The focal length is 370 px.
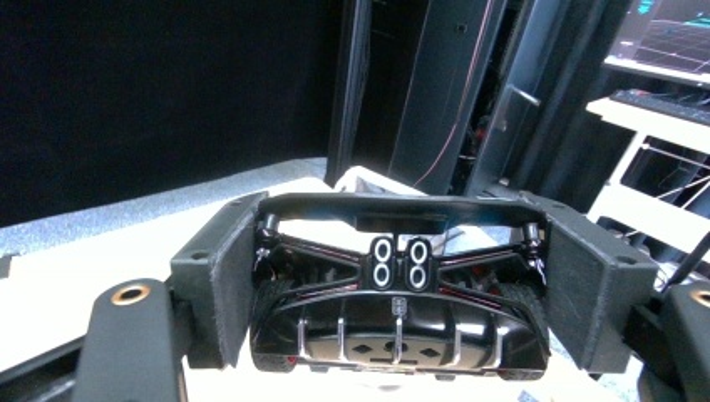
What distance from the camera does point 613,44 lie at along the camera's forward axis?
1503mm

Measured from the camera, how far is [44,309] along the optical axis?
43.1cm

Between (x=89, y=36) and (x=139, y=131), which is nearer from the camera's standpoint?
(x=89, y=36)

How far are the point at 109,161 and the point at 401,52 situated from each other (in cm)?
113.9

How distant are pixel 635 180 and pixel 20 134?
2.30 metres

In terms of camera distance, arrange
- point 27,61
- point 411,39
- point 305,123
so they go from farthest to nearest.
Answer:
point 305,123
point 411,39
point 27,61

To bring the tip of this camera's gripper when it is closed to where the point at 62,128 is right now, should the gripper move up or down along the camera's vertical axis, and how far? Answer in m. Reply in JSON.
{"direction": "up", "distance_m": 0.224}

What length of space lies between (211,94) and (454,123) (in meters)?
0.95

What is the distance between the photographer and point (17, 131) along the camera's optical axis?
1.01 metres

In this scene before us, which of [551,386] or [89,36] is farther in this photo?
[89,36]

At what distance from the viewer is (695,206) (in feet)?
4.99

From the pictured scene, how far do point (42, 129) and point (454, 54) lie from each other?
1.38m

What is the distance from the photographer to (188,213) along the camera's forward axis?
2.044 ft

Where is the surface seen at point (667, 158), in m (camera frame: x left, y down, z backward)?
(-1.309, -0.177, -1.511)

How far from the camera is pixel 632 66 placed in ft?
4.84

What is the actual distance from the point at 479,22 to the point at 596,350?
1456 millimetres

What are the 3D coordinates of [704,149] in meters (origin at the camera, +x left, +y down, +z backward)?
(-1.032, -0.150, -1.068)

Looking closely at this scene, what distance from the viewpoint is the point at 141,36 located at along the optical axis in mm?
1088

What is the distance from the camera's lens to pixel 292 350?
0.08 metres

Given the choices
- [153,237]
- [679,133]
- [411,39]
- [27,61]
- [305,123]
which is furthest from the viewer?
[305,123]

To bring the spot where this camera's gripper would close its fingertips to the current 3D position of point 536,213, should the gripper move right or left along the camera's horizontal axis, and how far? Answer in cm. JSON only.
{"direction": "right", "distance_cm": 3.5}

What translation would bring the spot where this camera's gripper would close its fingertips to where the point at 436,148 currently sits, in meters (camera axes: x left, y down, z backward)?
(-0.346, -0.234, -1.468)

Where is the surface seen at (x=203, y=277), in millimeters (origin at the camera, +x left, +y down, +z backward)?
(28, 14, -68)

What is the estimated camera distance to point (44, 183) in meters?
1.13

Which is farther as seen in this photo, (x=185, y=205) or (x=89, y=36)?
(x=185, y=205)

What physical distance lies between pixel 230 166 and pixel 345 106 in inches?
21.91

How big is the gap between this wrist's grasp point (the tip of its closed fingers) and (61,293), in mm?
518
